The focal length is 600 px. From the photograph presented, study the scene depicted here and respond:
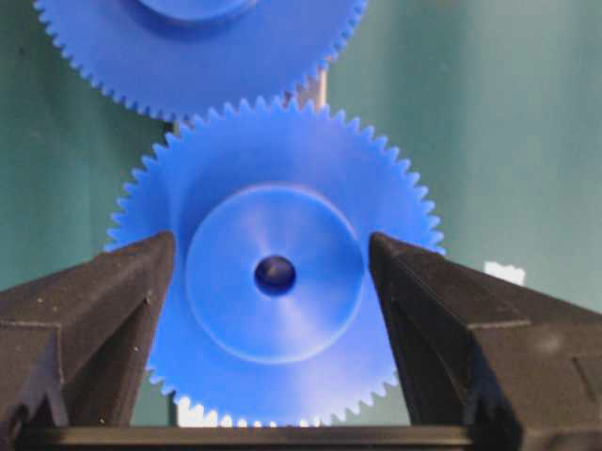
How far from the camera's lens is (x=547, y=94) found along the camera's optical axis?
0.814 ft

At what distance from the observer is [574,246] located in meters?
0.25

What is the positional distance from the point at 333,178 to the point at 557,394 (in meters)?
0.10

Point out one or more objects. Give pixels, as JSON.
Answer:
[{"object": "small gear", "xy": [283, 324]}]

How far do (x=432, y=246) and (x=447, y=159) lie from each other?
92 mm

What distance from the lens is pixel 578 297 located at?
0.25 meters

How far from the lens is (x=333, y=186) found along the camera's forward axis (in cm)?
16.7

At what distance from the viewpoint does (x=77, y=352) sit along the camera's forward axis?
0.341 feet

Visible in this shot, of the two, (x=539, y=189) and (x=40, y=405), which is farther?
(x=539, y=189)

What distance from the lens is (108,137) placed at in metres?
0.26

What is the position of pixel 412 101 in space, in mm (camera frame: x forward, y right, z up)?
(251, 51, 50)

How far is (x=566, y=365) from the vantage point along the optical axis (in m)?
0.09

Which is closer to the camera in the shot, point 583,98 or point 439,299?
point 439,299

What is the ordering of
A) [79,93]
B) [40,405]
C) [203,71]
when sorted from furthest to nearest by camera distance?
[79,93], [203,71], [40,405]

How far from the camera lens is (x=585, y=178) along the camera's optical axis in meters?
0.25

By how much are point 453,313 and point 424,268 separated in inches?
0.99

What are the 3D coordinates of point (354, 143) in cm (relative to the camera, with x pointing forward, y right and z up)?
(16.6, 1.8, 2.2)

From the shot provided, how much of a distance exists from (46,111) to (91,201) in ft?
0.15
